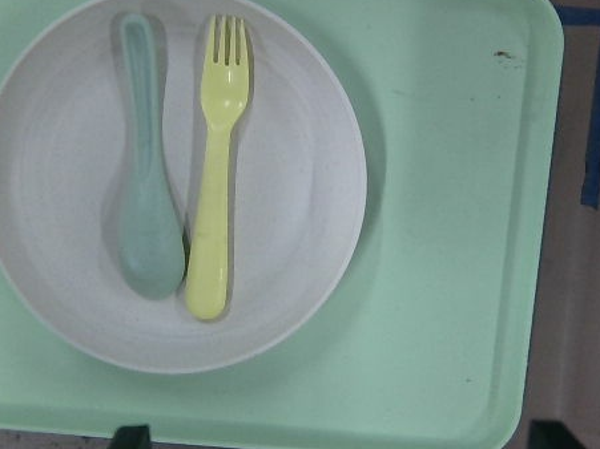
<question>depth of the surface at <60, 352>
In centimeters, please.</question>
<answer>About 34.3 cm from the camera.</answer>
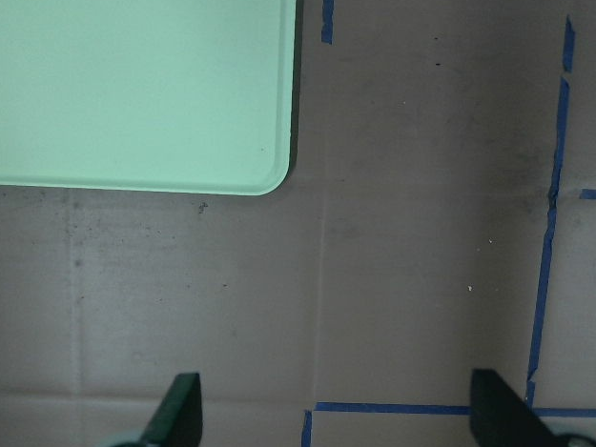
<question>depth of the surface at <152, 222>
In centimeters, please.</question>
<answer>About 44.0 cm from the camera.</answer>
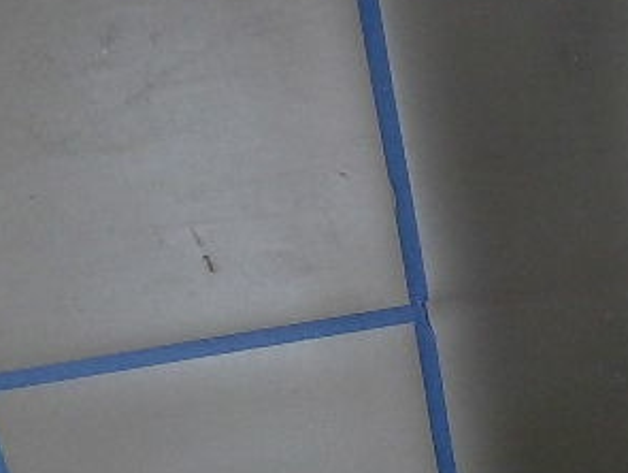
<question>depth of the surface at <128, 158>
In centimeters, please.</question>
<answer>About 49.6 cm from the camera.</answer>
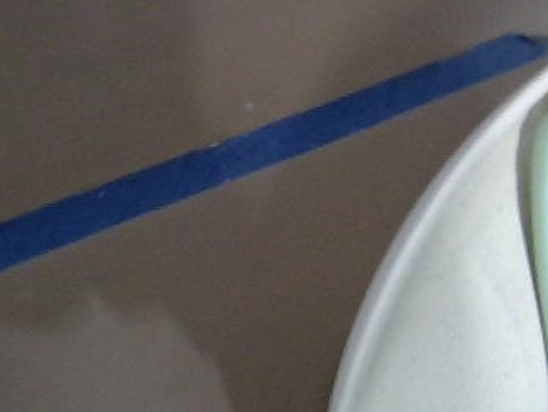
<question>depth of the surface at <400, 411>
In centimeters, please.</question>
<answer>About 17.9 cm from the camera.</answer>
